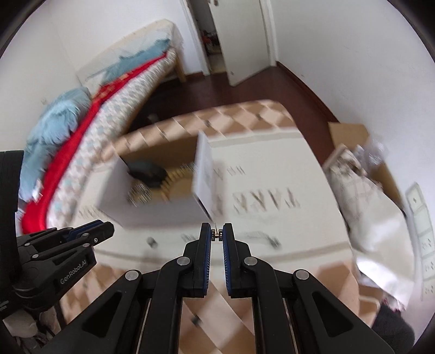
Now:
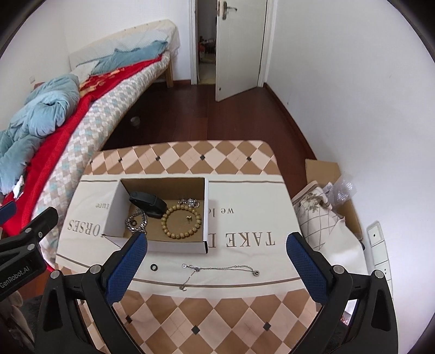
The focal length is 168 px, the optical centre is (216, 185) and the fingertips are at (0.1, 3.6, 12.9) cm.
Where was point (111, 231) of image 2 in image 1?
[108, 206]
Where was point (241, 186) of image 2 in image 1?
[251, 143]
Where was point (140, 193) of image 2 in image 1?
[137, 163]
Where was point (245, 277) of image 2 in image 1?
[260, 247]
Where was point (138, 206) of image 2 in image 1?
[140, 179]
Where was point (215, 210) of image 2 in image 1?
[221, 171]
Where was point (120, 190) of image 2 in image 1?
[120, 165]
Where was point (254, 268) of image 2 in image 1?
[272, 234]
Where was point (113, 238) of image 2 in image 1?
[112, 214]
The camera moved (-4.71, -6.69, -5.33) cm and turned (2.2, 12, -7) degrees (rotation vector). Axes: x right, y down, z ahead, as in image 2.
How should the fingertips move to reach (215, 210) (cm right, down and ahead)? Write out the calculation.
Same point in image 1: (221, 171)
Lens distortion: small
Corrected for the turn = (221, 171) rotated by (-2.2, -12, 7) degrees = (187, 176)
Parallax in y = 176 - 210 = -34 px
Pixels from centre = 176 - 185 = -9 px
Depth = (focal length * move down - pixels from centre * move ahead) / parallax = (168 * (-6.69) - (-9) * (-5.33)) / (-34) = (-1123.92 - 47.97) / (-34) = -1171.89 / (-34) = 34.5 cm
Right of the camera ~ -0.2 cm
Down from the camera ~ 5.3 cm
From the fingertips = (right, down, depth) - fingertips = (-0.2, 5.3, 34.5) - (0.1, 3.6, 12.9) = (-0.3, 1.7, 21.6) cm
Is that point where the fingertips would close? no
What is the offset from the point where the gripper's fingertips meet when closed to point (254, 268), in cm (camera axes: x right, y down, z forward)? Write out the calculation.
Same point in image 1: (272, 234)
Lens distortion: too large to triangulate
Estimated depth ~ 27.1 cm
Right of the camera ~ 6.9 cm
Down from the camera ~ 15.0 cm
From the fingertips = (right, down, depth) - fingertips = (6.9, 15.0, 27.1) - (0.1, 3.6, 12.9) = (6.8, 11.4, 14.2) cm
Is that point where the fingertips would close? no
